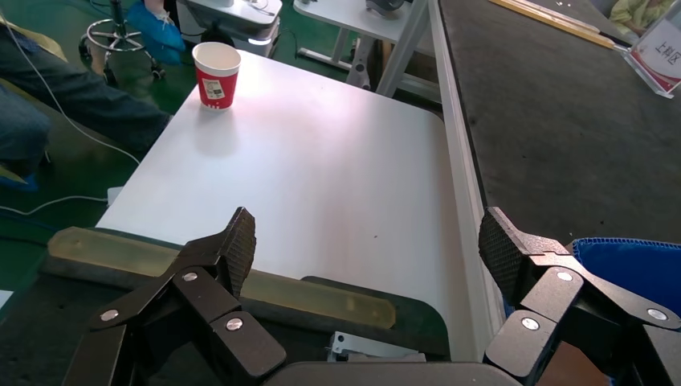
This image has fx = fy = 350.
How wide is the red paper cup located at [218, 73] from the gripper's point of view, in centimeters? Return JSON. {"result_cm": 7.5}
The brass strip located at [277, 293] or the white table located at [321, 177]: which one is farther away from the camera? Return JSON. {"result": "white table"}
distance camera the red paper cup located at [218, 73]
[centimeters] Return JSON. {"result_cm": 64.1}
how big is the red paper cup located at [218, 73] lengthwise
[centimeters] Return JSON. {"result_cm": 12.8}
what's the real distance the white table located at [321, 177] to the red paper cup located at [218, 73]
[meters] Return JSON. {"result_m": 0.270}
